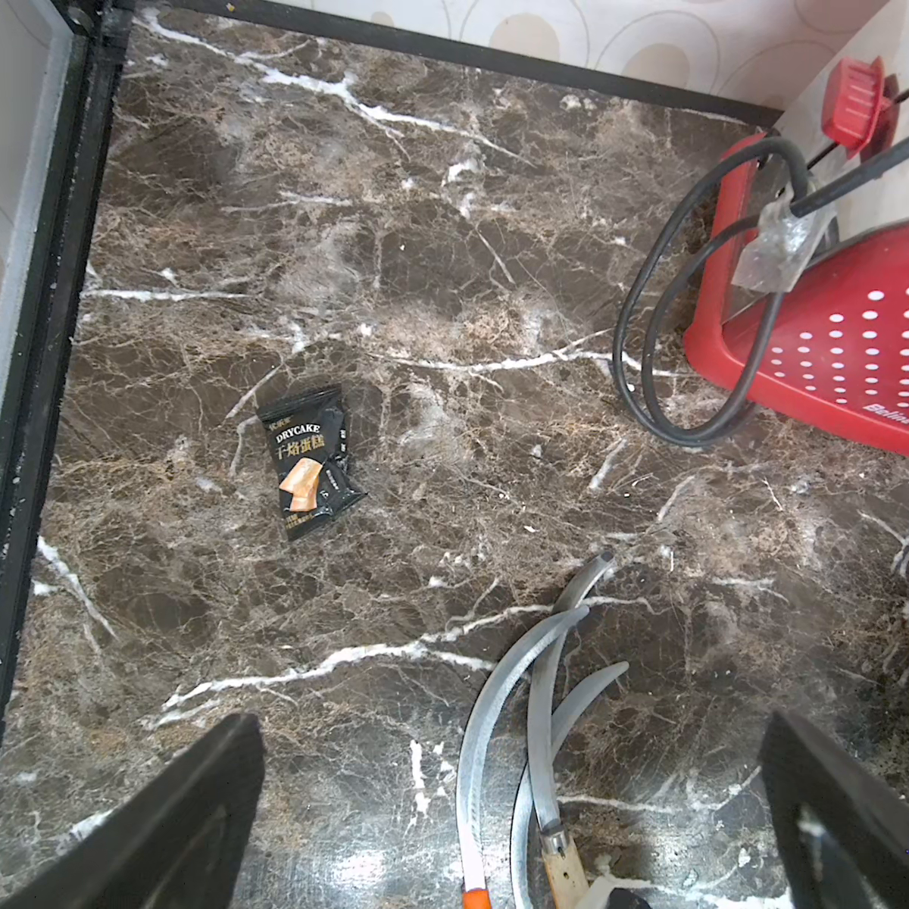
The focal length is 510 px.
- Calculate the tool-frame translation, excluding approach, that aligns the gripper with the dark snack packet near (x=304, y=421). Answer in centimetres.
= 12.6 left / 3.5 down
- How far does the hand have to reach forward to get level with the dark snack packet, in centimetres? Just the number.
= 22.1
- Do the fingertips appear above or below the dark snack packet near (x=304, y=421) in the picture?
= below
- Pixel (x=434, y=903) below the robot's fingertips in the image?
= yes
